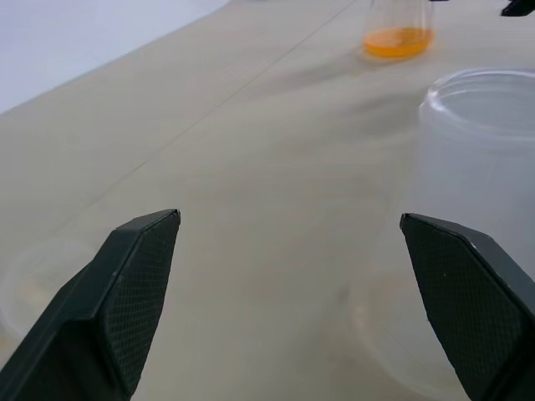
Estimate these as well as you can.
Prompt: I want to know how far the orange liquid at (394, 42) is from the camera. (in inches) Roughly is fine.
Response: 16 in

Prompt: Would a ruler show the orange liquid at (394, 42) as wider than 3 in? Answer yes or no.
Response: no

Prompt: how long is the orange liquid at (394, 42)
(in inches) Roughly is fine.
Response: 3 in

